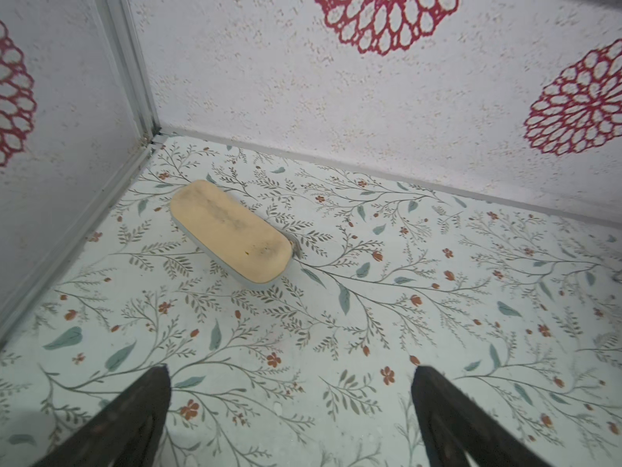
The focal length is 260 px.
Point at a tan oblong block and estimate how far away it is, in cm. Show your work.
Pixel: (231, 232)
Endpoints: (173, 194), (283, 272)
Apparent span = sqrt((283 - 173)**2 + (272 - 194)**2) = 135 px
Physical span ~ 17.4 cm
Distance = focal length * physical span / apparent span = 260 * 17.4 / 135 = 33.5 cm
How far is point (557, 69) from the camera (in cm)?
37.8
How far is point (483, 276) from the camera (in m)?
0.383
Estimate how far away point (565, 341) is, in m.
0.340
